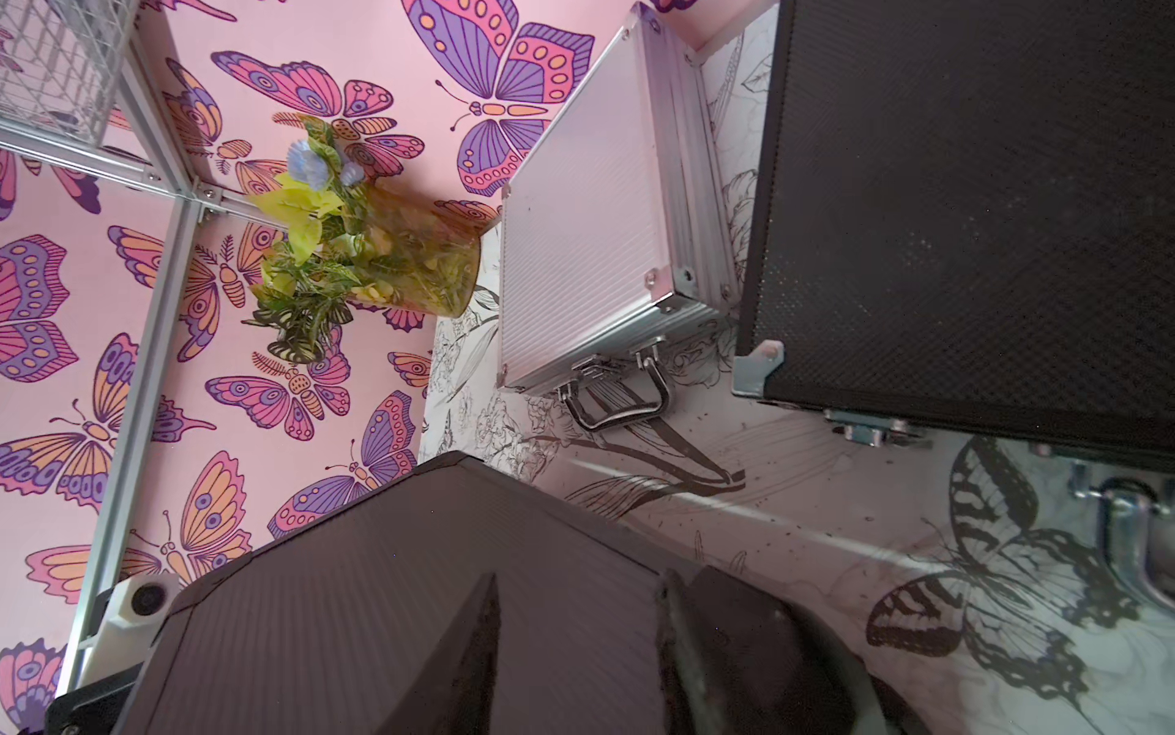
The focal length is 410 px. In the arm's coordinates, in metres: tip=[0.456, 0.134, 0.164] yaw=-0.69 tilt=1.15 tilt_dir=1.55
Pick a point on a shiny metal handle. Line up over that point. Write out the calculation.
Shiny metal handle: pixel (638, 411)
Where the gripper would land: (862, 560)
Offset right in the picture: about -0.126 m
Offset up in the picture: about 0.083 m
Picture right, in the arm's axes = (cos(yaw), sin(yaw)) = (cos(-0.69), sin(-0.69)) = (0.771, -0.637)
Picture up, in the arm's axes = (-sin(yaw), cos(yaw)) = (0.637, 0.771)
Move = offset right * picture right + offset up * picture up = -0.126 * (0.771, -0.637) + 0.083 * (0.637, 0.771) = (-0.044, 0.144) m
Goal = tip + move = (0.456, 0.134) + (-0.044, 0.144) = (0.412, 0.278) m
Distance to move = sqrt((-0.044)^2 + 0.144^2) = 0.151 m
Lined up to begin with (within 0.02 m)? 0.151 >= 0.02, so no
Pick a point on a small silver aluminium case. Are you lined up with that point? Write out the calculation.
Small silver aluminium case: pixel (617, 264)
Where the gripper would land: (862, 560)
Offset right in the picture: about -0.077 m
Offset up in the picture: about 0.152 m
Picture right, in the arm's axes = (cos(yaw), sin(yaw)) = (cos(-0.69), sin(-0.69)) = (0.771, -0.637)
Picture up, in the arm's axes = (-sin(yaw), cos(yaw)) = (0.637, 0.771)
Move = offset right * picture right + offset up * picture up = -0.077 * (0.771, -0.637) + 0.152 * (0.637, 0.771) = (0.037, 0.166) m
Goal = tip + move = (0.456, 0.134) + (0.037, 0.166) = (0.493, 0.300) m
Distance to move = sqrt(0.037^2 + 0.166^2) = 0.170 m
Lined up (within 0.02 m)? 0.170 >= 0.02, so no
